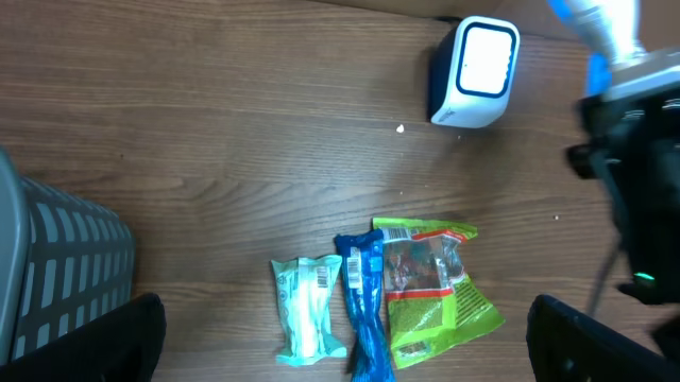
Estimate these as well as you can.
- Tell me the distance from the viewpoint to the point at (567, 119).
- 53.7 centimeters.
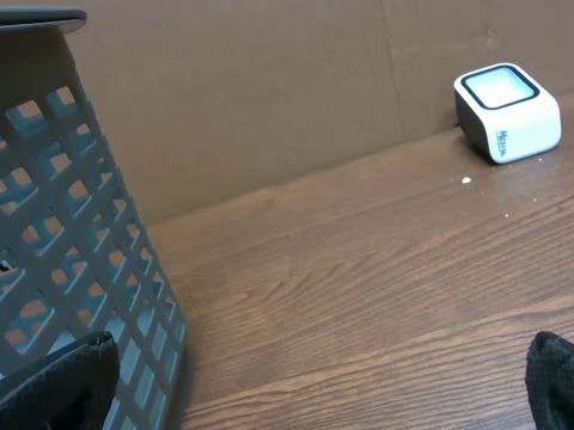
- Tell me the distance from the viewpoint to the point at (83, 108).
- 24.9 centimeters.
